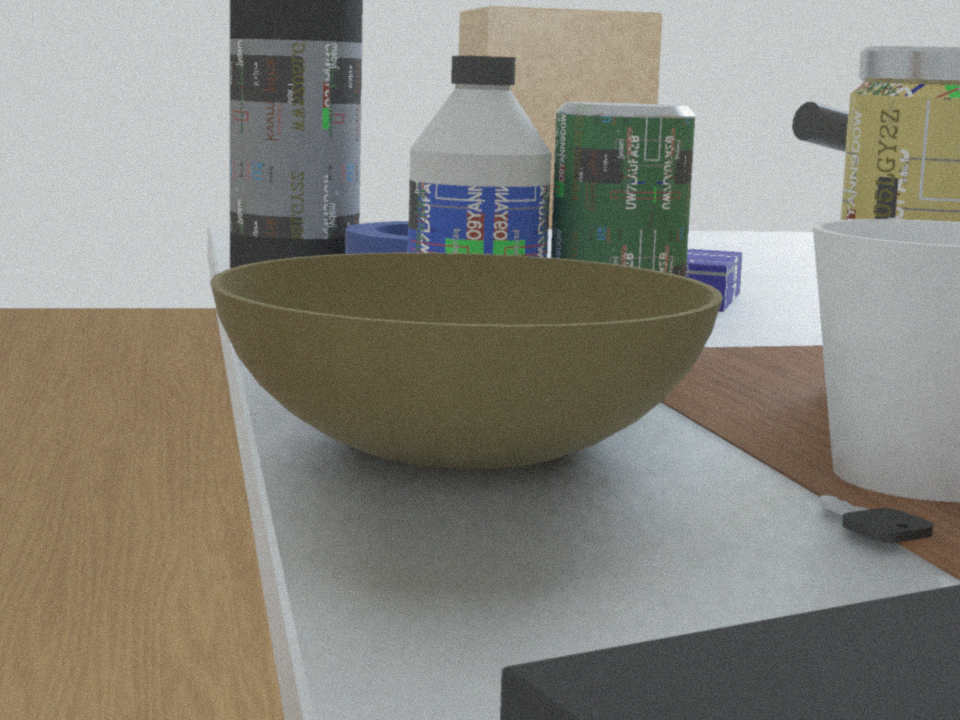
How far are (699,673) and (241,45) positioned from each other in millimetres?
620

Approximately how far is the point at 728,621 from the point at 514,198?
334mm

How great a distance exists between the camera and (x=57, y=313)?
484.1 cm

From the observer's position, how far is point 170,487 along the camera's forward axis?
2.907 metres

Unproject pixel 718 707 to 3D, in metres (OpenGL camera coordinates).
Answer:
(0.045, -0.065, -0.284)

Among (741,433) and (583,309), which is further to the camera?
(583,309)

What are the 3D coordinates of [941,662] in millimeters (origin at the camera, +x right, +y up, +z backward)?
(95, -62, -309)

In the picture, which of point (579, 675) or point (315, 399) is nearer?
point (579, 675)

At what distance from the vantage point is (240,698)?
6.404 ft

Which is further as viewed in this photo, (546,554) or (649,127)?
(649,127)

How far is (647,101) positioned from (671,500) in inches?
106.55

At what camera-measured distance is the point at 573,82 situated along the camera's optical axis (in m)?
3.085

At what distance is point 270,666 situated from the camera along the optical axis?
6.754 ft

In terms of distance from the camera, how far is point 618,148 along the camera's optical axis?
69.0 cm

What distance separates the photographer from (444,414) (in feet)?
1.585

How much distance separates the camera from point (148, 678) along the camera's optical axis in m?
2.006

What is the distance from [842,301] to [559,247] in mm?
232
